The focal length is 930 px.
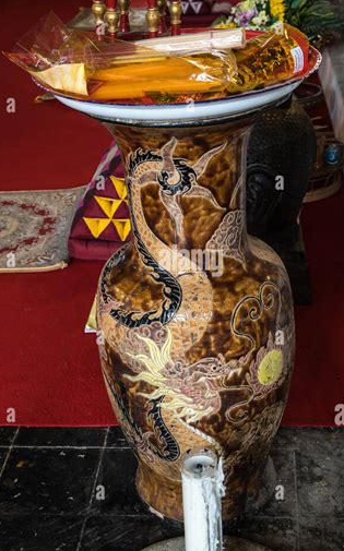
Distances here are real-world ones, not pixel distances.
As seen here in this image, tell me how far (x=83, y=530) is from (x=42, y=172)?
7.78 ft

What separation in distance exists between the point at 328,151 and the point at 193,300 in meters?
2.16

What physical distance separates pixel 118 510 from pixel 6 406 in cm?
55

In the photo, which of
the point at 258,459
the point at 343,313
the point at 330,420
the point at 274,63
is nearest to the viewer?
the point at 274,63

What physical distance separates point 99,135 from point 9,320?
1849mm

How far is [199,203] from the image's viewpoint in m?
1.67

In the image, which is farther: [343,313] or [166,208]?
[343,313]

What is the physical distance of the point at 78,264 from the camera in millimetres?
3260

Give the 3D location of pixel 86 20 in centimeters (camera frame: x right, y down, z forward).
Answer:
(-61, -182, 668)

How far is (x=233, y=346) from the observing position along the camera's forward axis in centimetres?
174

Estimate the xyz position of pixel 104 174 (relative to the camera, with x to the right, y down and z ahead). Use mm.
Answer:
(-234, -351, 3228)

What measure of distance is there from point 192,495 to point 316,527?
2.29ft

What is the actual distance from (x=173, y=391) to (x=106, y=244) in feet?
4.99

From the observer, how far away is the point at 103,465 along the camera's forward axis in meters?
2.23

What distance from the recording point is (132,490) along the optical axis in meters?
2.13

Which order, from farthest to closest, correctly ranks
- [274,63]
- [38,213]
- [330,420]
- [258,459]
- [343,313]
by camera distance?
[38,213]
[343,313]
[330,420]
[258,459]
[274,63]

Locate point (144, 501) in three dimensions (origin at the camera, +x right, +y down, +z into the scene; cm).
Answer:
(-6, 51, 207)

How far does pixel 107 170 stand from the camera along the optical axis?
127 inches

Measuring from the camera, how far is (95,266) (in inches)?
127

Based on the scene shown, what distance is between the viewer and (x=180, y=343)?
1.73 metres

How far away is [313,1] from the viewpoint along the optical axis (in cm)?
413

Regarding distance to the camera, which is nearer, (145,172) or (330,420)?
(145,172)

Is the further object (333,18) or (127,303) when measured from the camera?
(333,18)
